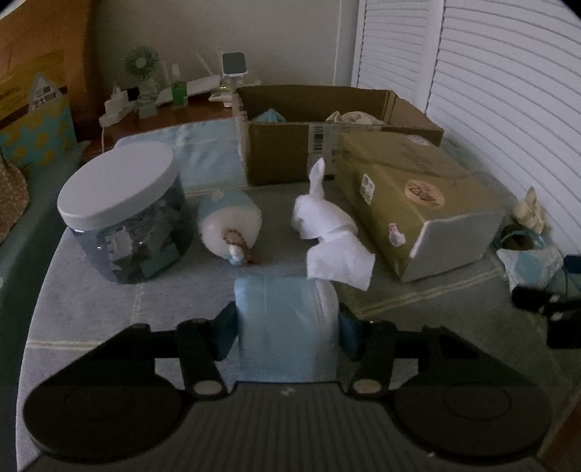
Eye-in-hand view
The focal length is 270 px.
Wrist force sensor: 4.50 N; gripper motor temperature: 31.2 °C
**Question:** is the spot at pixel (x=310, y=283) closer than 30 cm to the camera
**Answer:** yes

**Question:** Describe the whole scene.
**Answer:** A grey cloth-covered surface holds a tub with a white top, some small pale soft-looking items and two tan boxes, one of them open. Black gripper parts reach in at the bottom around a pale blue and white object. Behind are a wooden surface with small items on it, a chair on the left and white slats on the right.

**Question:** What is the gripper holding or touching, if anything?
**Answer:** A pale blue and white object

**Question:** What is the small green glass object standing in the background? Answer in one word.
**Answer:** Bottle

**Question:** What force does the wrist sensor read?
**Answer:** 4.50 N

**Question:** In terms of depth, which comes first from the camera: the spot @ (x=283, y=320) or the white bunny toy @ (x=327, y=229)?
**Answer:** the spot @ (x=283, y=320)

